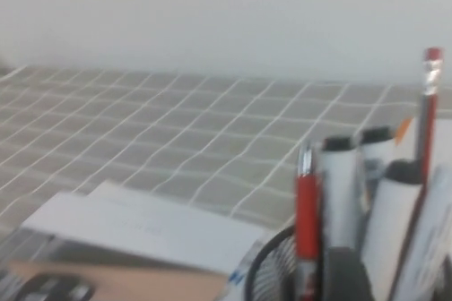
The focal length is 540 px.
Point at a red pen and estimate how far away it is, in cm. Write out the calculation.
Location: (307, 224)
Edges: (296, 243), (319, 243)
Size in pixels = 319 - 296 = 23 px
Real size ~ 1.1 cm
Depth = focal length * real size / size in pixels = 540 * 1.1 / 23 = 25.8 cm
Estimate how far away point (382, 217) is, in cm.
22.8
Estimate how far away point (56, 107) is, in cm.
74.4
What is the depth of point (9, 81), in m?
0.88
